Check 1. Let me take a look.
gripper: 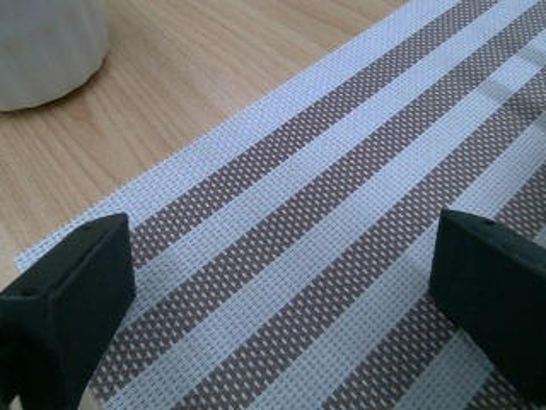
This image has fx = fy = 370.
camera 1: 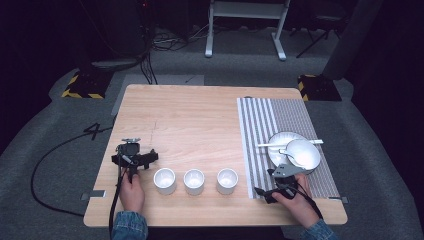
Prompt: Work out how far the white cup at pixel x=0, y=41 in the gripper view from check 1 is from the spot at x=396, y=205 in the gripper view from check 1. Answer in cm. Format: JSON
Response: {"answer_cm": 12.5}

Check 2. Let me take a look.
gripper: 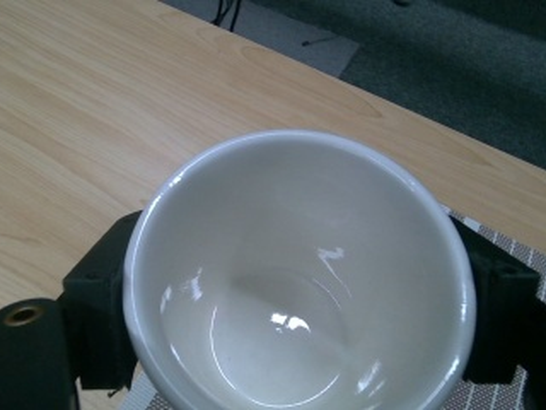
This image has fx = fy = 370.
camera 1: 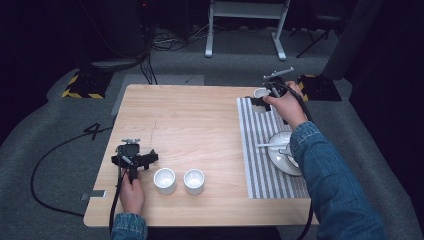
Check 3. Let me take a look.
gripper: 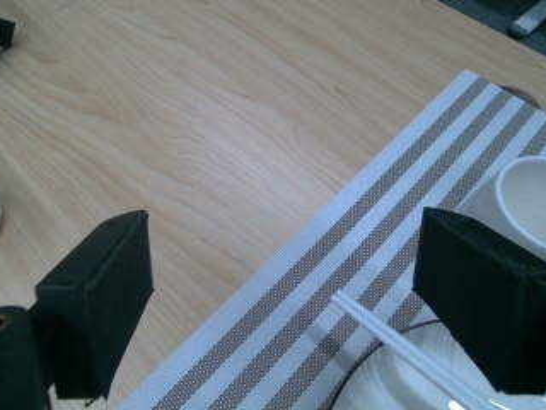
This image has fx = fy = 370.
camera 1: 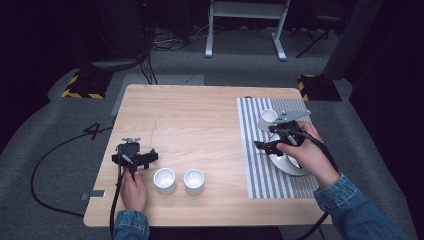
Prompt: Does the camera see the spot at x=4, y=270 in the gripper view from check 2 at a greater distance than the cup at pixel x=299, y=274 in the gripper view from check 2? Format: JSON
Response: {"answer": true}

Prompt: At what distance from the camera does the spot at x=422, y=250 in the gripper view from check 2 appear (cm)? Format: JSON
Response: {"answer_cm": 8.2}

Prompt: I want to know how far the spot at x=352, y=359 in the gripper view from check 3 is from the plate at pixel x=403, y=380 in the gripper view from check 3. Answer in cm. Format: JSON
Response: {"answer_cm": 3.0}

